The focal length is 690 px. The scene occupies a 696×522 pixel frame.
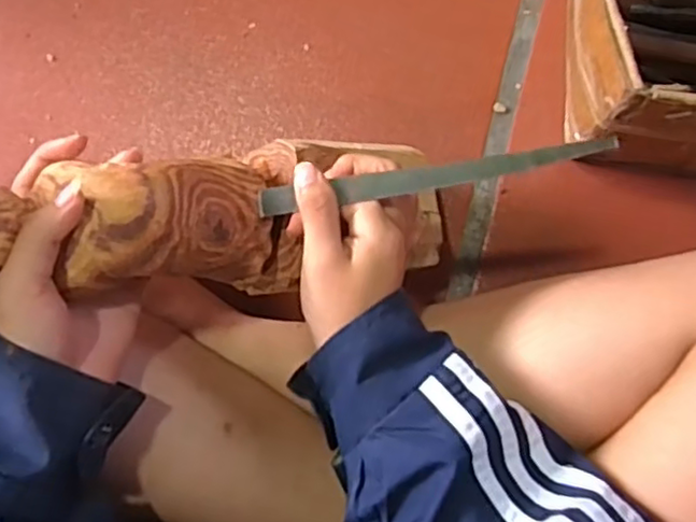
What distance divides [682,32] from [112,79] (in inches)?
17.23

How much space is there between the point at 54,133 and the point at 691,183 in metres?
0.495

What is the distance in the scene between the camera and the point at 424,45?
53.8 centimetres

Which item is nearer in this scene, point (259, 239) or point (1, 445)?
point (1, 445)

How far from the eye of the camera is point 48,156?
0.351 metres

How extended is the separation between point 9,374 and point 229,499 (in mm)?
146

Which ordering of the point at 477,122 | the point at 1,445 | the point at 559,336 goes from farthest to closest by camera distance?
the point at 477,122, the point at 559,336, the point at 1,445

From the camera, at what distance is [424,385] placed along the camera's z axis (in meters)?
0.356

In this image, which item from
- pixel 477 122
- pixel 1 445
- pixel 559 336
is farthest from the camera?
pixel 477 122

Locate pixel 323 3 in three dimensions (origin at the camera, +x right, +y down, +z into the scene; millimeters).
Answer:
(-19, -208, 537)

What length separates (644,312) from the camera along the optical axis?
365 mm

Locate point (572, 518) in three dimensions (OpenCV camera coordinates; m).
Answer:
(0.104, 0.115, 0.330)

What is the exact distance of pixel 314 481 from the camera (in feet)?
1.391

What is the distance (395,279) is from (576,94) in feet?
0.695

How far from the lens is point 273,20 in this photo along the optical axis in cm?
53.5

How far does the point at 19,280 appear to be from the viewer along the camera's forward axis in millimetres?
319

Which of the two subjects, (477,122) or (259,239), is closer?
(259,239)

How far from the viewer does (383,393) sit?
35.7 cm

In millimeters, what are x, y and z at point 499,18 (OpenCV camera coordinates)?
(126, -200, 542)

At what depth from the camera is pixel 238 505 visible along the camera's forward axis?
41.4 centimetres

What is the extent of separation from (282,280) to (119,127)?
21.4 cm

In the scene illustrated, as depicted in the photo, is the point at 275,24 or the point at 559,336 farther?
the point at 275,24

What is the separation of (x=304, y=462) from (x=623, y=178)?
31.7 centimetres
